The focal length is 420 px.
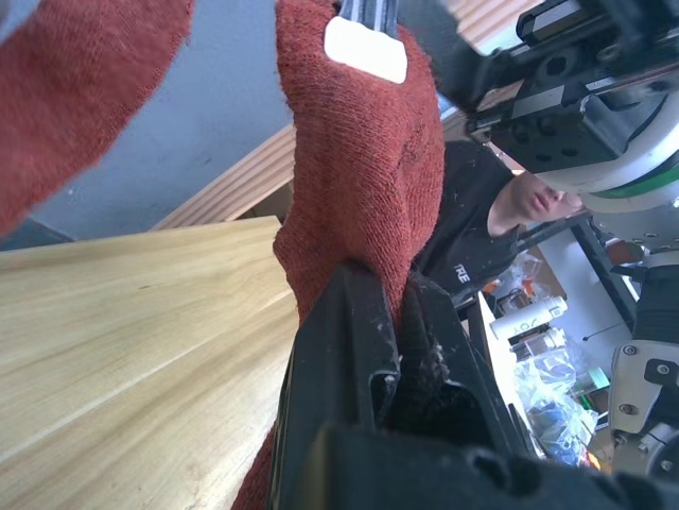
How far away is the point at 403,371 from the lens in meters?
0.068

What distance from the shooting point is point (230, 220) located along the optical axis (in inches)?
20.05

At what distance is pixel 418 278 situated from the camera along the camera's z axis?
8.3cm

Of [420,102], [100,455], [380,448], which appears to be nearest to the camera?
[380,448]

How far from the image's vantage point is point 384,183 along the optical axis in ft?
0.269

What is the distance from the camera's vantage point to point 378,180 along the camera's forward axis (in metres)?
0.082

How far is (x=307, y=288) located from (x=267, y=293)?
35.4 cm

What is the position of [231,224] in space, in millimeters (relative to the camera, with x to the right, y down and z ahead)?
(-126, -38, 501)

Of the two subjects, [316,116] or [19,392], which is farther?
[19,392]

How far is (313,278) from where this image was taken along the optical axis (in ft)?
0.331

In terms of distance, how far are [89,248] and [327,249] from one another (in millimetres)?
306

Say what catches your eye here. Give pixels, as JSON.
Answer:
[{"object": "person", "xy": [499, 228]}]

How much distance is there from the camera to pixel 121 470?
24.0cm

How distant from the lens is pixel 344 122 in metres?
0.084

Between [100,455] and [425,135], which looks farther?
[100,455]

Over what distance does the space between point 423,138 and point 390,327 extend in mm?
51

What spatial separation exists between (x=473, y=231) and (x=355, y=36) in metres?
0.961

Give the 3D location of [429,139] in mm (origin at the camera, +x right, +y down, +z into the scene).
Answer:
(22, -28, 101)
